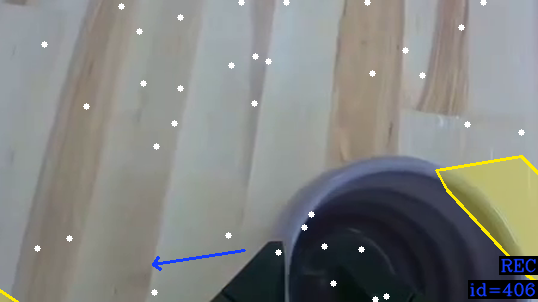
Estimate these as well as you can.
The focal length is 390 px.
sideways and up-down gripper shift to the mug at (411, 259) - 2 inches to the right and 1 inch down
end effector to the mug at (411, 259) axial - 2 inches
